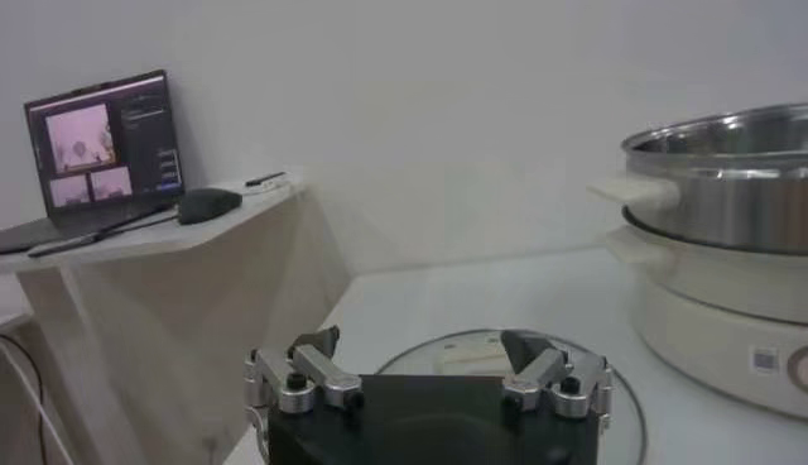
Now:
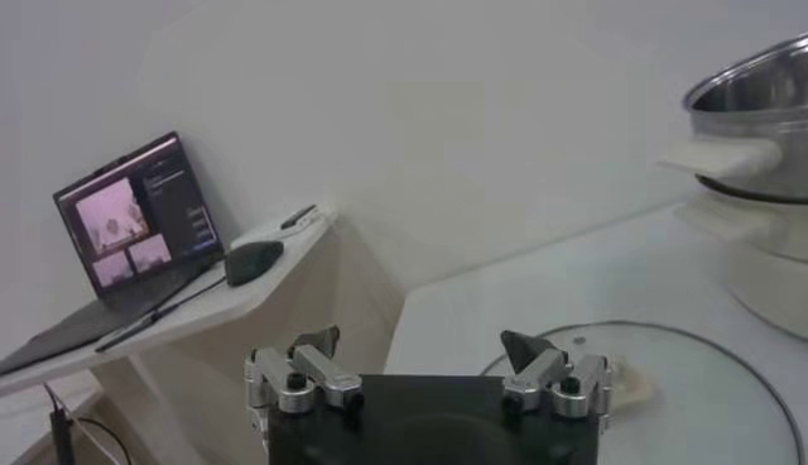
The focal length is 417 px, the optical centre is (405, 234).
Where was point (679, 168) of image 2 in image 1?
[601, 195]
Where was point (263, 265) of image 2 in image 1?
[216, 210]
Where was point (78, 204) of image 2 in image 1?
[49, 118]
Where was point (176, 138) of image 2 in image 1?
[163, 76]
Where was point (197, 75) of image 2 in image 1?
[198, 21]
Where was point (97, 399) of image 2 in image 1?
[24, 322]
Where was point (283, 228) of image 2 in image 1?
[247, 185]
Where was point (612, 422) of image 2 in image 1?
hidden
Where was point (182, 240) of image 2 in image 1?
[146, 178]
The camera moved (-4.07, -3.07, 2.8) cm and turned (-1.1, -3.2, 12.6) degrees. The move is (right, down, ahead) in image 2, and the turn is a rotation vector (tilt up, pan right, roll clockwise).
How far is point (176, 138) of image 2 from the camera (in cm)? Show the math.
Match in image 1: (163, 76)
Lens distortion: small
Without the rotation = (163, 76) rotated by (1.1, 3.2, -12.6) degrees = (163, 125)
Parallax in x = 163 - 176 = -13 px
Pixels from centre = 163 - 405 = -242 px
Depth = (focal length × move right - pixels from centre × move ahead) / parallax = (417 × (-4.07) - (-242) × 2.8) / (-13) = (-1697.19 - (-677.6)) / (-13) = -1019.59 / (-13) = 78.4 cm
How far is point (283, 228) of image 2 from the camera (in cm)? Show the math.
Match in image 1: (247, 185)
Lens distortion: small
Without the rotation = (247, 185) rotated by (1.1, 3.2, -12.6) degrees = (265, 210)
Parallax in x = 265 - 283 = -18 px
Pixels from centre = 265 - 405 = -140 px
Depth = (focal length × move right - pixels from centre × move ahead) / parallax = (417 × (-4.07) - (-140) × 2.8) / (-18) = (-1697.19 - (-392)) / (-18) = -1305.19 / (-18) = 72.5 cm
